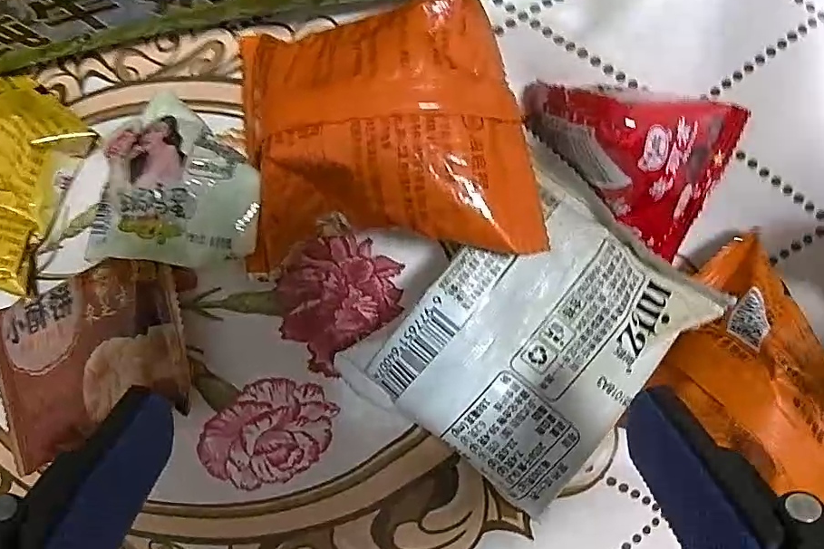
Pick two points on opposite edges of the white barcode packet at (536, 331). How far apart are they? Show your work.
Physical span ≈ 8.6 cm
Edge pixels: (443, 441), (620, 234)
Span in the image = √((620 - 443)² + (441 - 234)²) = 272 px
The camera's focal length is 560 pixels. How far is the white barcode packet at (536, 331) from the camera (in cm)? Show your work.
Distance = focal length · physical span / span in the image = 560 · 8.6 / 272 = 17.7 cm
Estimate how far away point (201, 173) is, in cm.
19.7
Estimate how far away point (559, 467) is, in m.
0.163
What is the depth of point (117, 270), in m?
0.195
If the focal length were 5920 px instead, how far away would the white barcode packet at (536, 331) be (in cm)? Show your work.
Distance = focal length · physical span / span in the image = 5920 · 8.6 / 272 = 187.2 cm
